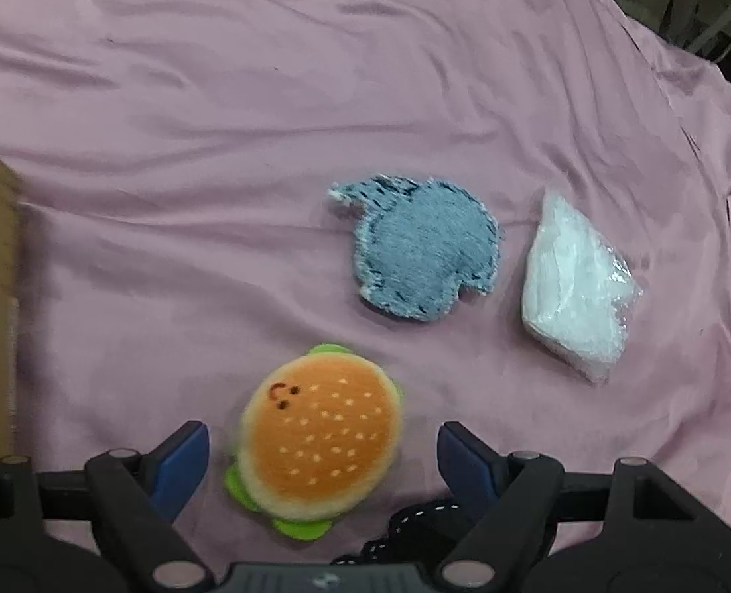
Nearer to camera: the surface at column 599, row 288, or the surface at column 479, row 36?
The surface at column 599, row 288
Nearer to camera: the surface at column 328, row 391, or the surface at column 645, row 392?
The surface at column 328, row 391
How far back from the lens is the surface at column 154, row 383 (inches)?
6.3 inches
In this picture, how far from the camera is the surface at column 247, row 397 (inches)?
6.6 inches
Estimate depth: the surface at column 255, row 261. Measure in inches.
7.2 inches
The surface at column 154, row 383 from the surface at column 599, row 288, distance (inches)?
7.1 inches
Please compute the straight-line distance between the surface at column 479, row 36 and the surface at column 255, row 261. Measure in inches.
7.3 inches
